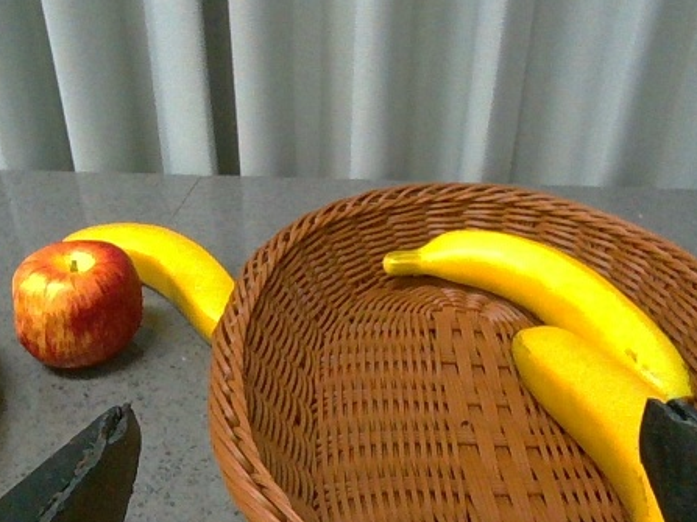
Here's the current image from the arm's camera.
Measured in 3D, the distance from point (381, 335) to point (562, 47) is 39.1 centimetres.
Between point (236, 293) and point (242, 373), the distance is 6.3 centimetres.
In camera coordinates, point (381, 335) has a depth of 37.2 centimetres.
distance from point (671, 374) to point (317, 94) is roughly 44.9 centimetres
